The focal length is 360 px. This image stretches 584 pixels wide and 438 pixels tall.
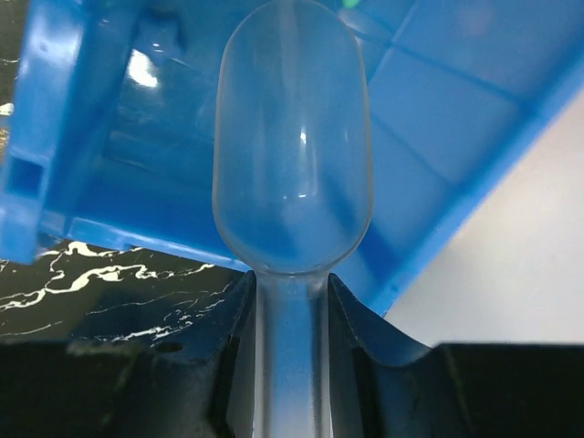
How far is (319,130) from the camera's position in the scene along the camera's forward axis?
0.12 m

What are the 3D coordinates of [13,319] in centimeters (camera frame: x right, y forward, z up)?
(-27.0, 33.7, -9.2)

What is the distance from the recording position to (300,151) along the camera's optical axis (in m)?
0.12

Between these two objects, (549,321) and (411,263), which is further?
(549,321)

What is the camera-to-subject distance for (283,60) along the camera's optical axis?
117 mm

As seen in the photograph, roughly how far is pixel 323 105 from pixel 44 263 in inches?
12.23

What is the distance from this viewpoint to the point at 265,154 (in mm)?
116

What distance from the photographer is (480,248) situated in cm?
55.7

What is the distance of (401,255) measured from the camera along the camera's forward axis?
0.16 meters

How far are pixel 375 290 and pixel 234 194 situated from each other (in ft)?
0.28

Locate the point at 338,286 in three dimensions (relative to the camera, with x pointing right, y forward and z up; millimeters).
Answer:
(14, 113, -20)

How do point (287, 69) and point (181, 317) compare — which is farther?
point (181, 317)

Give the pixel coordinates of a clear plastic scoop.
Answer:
(292, 164)

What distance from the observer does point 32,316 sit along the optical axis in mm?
345

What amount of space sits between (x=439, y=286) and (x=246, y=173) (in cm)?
60.3

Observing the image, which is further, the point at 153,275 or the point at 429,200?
the point at 153,275

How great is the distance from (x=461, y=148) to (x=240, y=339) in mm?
121

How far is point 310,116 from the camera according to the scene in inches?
4.60
